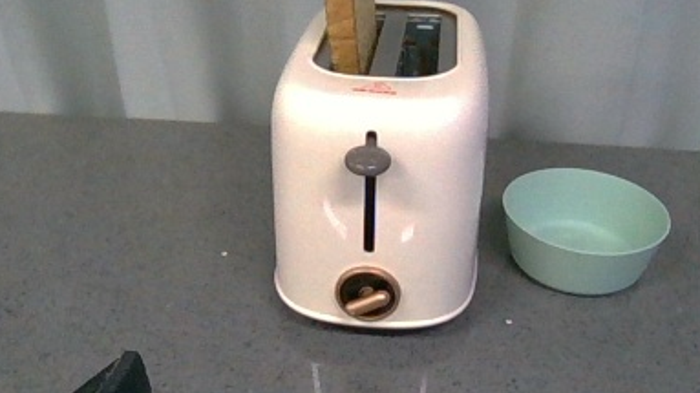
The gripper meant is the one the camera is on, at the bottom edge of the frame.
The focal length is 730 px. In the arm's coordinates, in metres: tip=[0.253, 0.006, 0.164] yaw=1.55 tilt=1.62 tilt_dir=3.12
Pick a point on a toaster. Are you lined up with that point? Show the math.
Toaster: at (379, 154)
Going straight down, the gripper lands: below the picture
Offset right in the picture ≈ 0.000 m
Offset up in the picture ≈ 0.275 m
Picture right, in the arm's axes = (cos(yaw), sin(yaw)) = (cos(1.55), sin(1.55)) = (0.021, 1.000)
Picture up, in the arm's axes = (-sin(yaw), cos(yaw)) = (-1.000, 0.021)
Move = offset right × picture right + offset up × picture up = 0.000 × (0.021, 1.000) + 0.275 × (-1.000, 0.021) = (-0.275, 0.006) m
Target = tip + move = (0.253, 0.006) + (-0.275, 0.006) = (-0.022, 0.012) m
Length of the move = √((-0.275)² + 0.006²) = 0.275 m
Lined up (within 0.02 m)? 0.275 ≥ 0.02, so no
